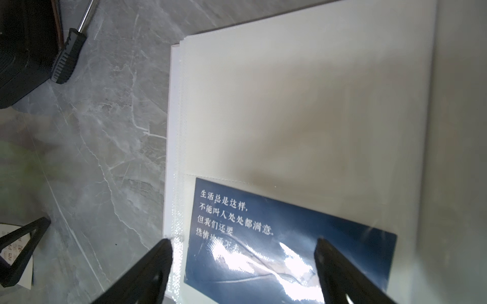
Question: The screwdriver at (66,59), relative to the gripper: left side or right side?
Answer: left

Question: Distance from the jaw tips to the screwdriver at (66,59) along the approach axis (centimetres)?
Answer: ~18.6 centimetres

